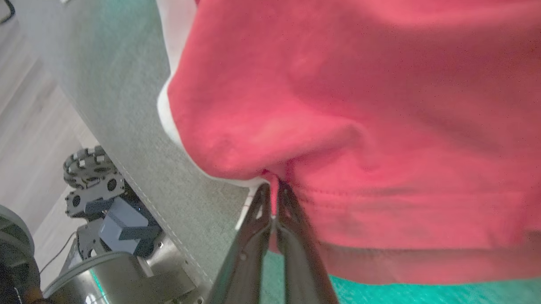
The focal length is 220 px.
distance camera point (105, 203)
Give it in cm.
61.6 cm
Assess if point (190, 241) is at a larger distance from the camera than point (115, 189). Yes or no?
No
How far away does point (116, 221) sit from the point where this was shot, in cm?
55.7 cm
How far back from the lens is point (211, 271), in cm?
14.0 cm
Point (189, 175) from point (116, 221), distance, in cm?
56.2 cm
